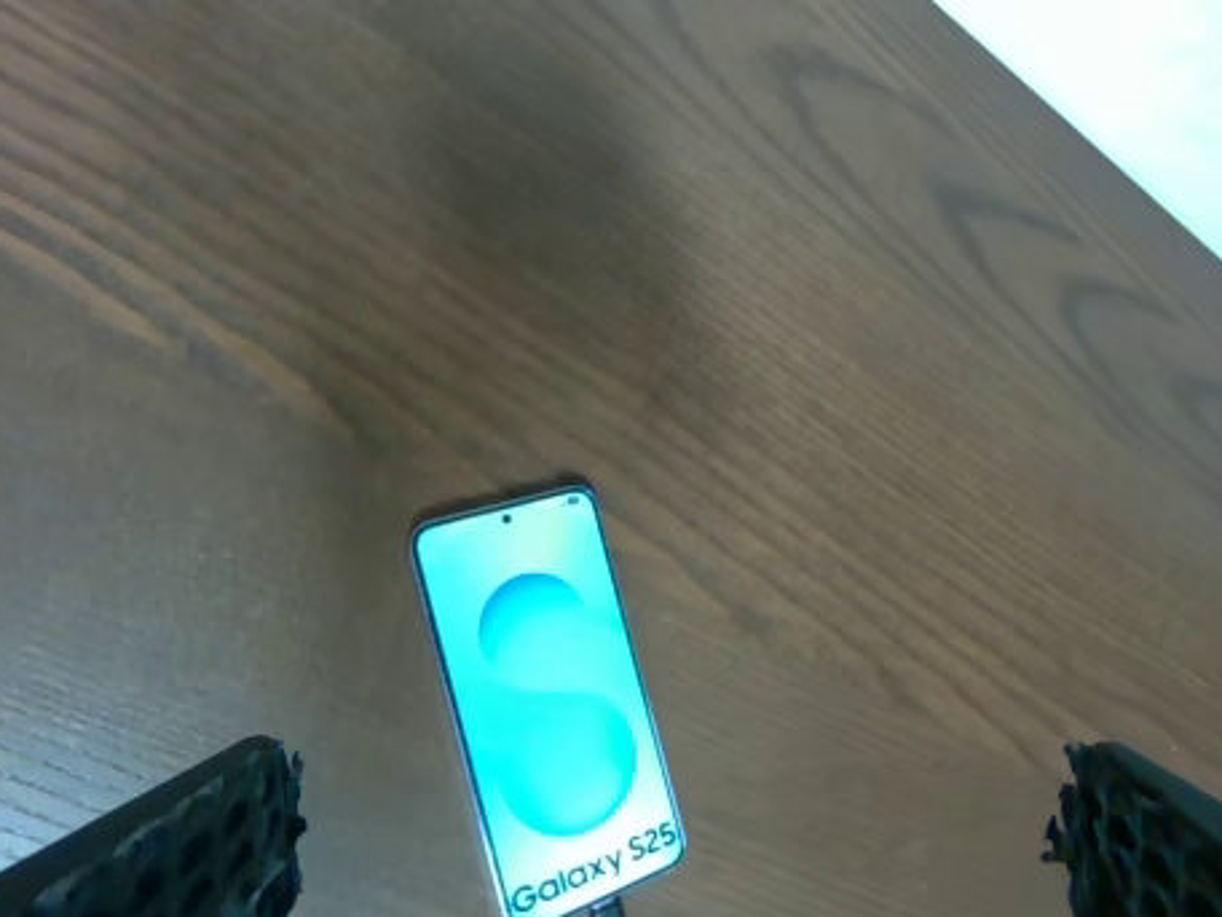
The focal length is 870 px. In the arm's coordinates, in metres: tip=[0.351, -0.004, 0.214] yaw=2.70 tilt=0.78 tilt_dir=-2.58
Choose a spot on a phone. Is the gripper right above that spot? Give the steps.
Phone: at (582, 835)
Where the gripper would land: (356, 688)
Offset right in the picture ~ 0.079 m
Offset up in the picture ~ -0.051 m
Picture right, in the arm's axes = (cos(yaw), sin(yaw)) = (cos(2.70), sin(2.70)) = (-0.904, 0.427)
Picture up, in the arm's axes = (-sin(yaw), cos(yaw)) = (-0.427, -0.904)
Move = offset right * picture right + offset up * picture up = 0.079 * (-0.904, 0.427) + (-0.051) * (-0.427, -0.904) = (-0.050, 0.080) m
New position = tip + move = (0.351, -0.004) + (-0.050, 0.080) = (0.301, 0.076) m
Length of the move = sqrt((-0.050)**2 + 0.080**2) = 0.094 m
Lined up (within 0.02 m)? 0.094 >= 0.02, so no
